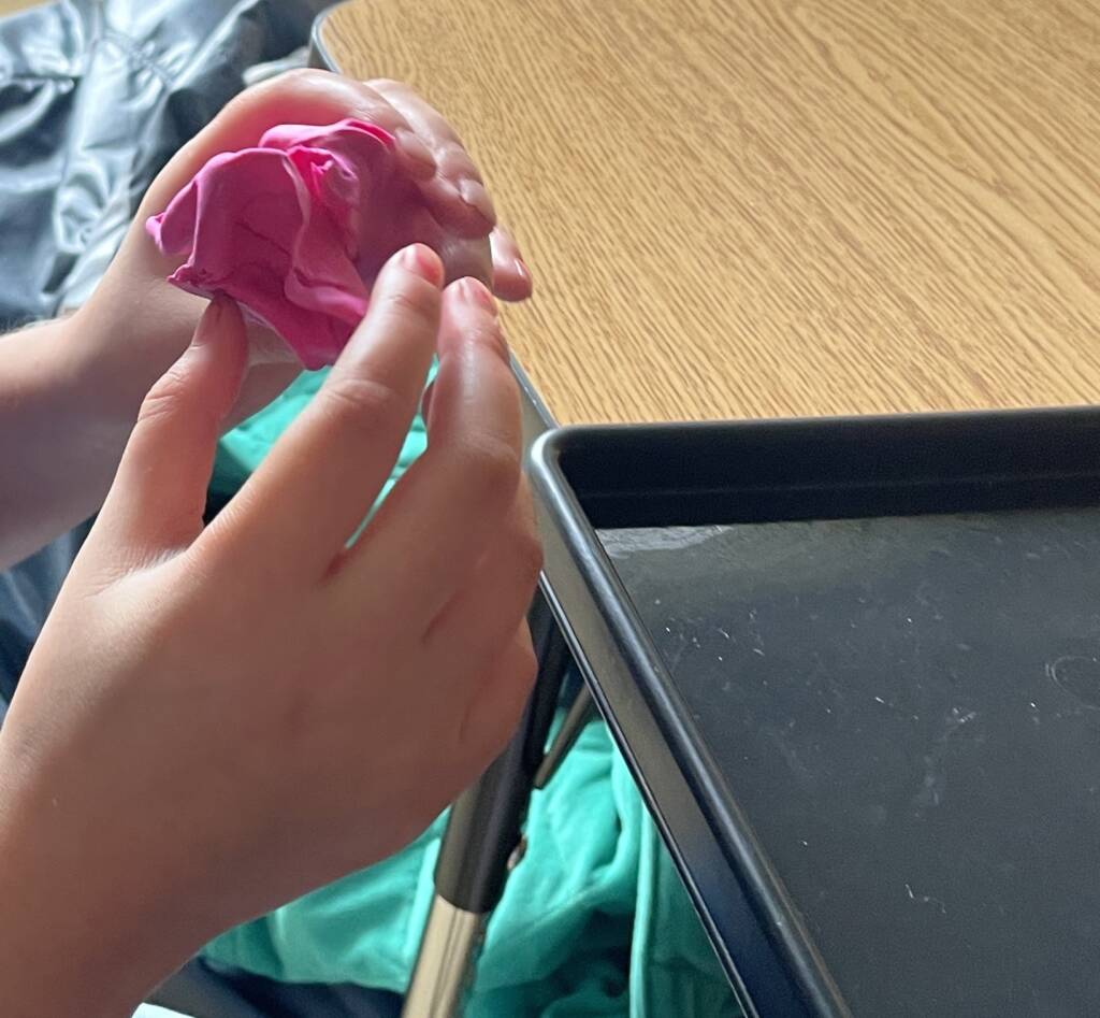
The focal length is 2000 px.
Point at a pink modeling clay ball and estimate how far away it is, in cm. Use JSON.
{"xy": [292, 230], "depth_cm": 37.3}
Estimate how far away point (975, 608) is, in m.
0.398
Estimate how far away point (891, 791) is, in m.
0.355
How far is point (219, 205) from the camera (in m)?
0.370
